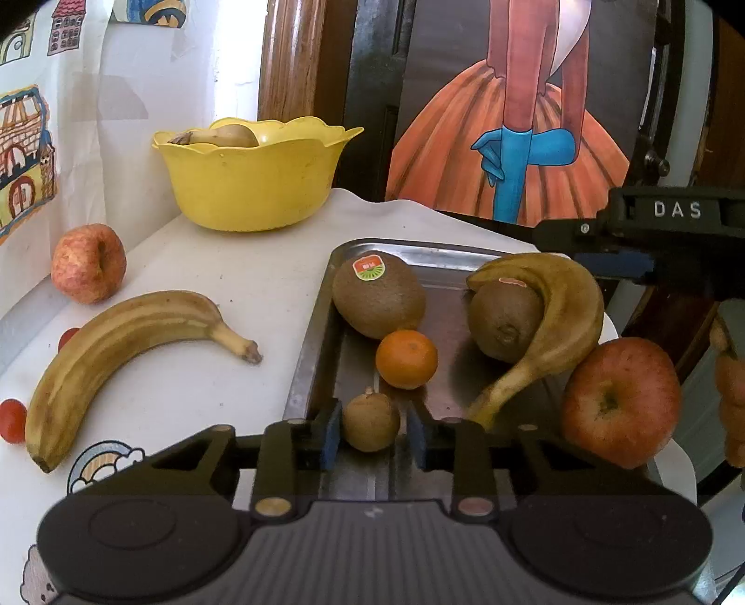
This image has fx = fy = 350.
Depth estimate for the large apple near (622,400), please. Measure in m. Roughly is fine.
about 0.12 m
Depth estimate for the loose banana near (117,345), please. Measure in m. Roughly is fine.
about 0.16 m
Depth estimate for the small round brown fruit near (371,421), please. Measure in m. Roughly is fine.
about 0.14 m
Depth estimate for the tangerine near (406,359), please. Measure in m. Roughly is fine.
about 0.18 m
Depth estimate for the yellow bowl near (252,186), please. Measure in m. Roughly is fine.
about 0.26 m
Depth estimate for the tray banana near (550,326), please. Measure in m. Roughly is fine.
about 0.16 m
